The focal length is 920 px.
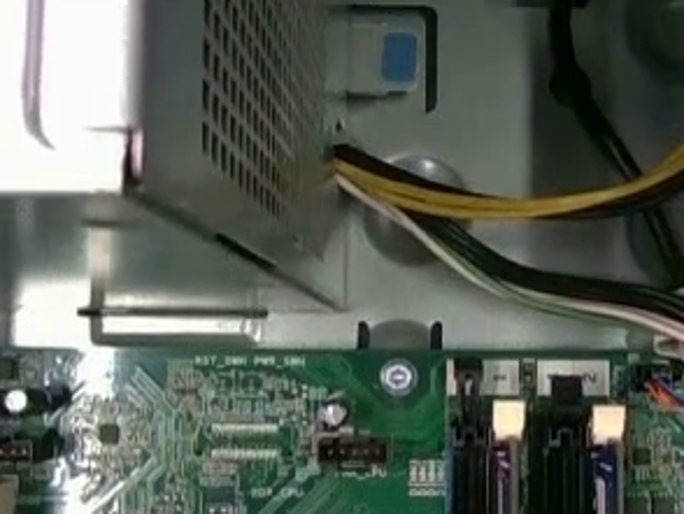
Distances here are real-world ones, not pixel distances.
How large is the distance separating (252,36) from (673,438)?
13.8cm

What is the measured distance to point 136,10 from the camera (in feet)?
0.245

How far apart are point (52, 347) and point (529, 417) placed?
10.9 cm

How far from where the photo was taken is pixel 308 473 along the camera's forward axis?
209mm

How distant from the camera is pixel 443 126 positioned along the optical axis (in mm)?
226

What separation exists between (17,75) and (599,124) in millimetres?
170

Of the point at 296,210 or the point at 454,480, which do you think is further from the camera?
the point at 454,480

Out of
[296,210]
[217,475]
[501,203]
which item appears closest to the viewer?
[296,210]

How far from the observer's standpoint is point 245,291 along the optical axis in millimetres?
166

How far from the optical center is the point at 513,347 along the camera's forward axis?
0.707ft

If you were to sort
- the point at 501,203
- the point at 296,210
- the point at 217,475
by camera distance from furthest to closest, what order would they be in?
the point at 217,475 > the point at 501,203 > the point at 296,210

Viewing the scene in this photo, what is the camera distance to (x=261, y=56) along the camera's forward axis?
0.407 feet

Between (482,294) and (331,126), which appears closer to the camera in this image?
(331,126)

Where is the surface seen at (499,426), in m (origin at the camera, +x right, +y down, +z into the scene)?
(0.032, 0.035, 0.186)

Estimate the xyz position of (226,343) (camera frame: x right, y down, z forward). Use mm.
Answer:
(-26, 20, 219)

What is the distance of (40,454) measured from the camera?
0.215m

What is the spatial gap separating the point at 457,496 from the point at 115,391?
0.081 metres

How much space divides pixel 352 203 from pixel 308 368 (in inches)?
1.66

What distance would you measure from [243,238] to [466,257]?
9.7 centimetres

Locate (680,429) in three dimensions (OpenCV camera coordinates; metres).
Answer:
(0.077, 0.039, 0.201)

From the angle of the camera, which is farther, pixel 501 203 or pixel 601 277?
pixel 601 277

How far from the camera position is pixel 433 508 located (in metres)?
0.205

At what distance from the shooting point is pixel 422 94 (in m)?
0.228
